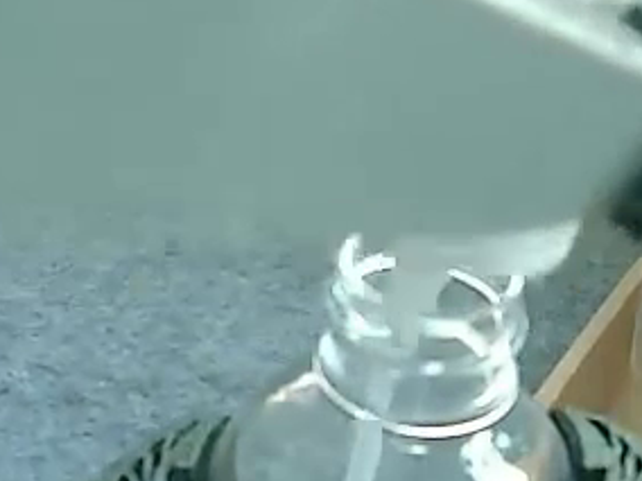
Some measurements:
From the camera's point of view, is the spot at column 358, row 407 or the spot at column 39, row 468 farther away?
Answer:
spot at column 39, row 468
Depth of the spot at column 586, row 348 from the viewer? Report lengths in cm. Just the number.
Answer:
28.6
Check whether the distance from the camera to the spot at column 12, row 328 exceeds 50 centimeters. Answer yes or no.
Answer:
no
